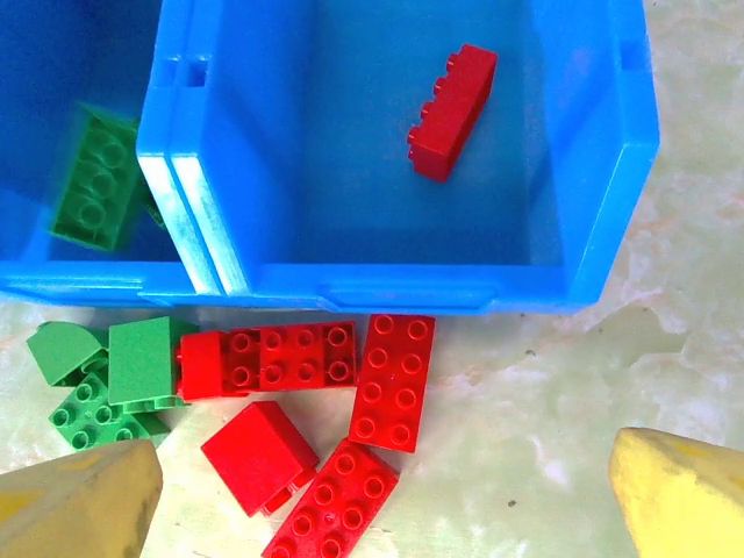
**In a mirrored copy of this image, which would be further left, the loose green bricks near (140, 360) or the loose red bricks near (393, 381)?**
the loose red bricks

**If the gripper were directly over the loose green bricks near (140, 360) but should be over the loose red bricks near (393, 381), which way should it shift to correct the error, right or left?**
right

